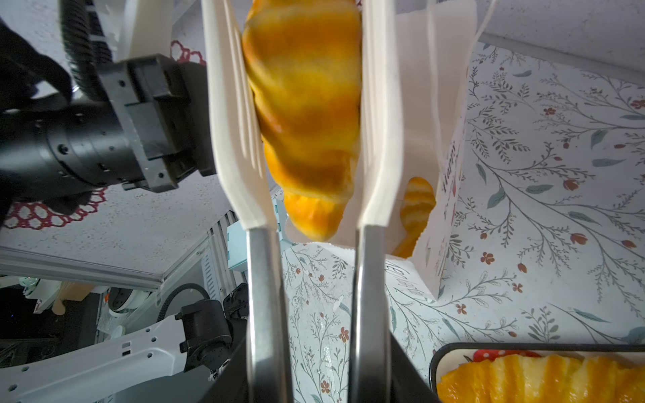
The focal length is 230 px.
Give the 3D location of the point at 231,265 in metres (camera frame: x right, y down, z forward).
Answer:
(-0.199, 0.146, 0.504)

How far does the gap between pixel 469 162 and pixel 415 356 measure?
1.016ft

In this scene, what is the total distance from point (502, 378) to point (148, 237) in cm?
72.7

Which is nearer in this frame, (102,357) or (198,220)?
(102,357)

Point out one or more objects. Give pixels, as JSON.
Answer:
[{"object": "ridged golden croissant", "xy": [306, 104]}]

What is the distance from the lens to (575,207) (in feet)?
1.014

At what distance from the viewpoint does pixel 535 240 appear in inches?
12.37

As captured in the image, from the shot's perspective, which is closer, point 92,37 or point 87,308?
point 92,37

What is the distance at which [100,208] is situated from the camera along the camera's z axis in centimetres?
47.9

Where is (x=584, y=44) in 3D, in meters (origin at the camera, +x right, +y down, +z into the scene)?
(0.454, -0.245, 0.386)

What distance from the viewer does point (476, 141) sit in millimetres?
406

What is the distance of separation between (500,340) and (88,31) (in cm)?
47.3

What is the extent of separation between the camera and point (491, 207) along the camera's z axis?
35.4 centimetres

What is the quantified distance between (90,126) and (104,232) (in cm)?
53.3

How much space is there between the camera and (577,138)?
339 millimetres

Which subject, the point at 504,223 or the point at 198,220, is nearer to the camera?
the point at 504,223

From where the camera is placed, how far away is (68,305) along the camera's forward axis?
2.319 ft

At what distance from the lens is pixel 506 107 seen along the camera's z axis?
407mm
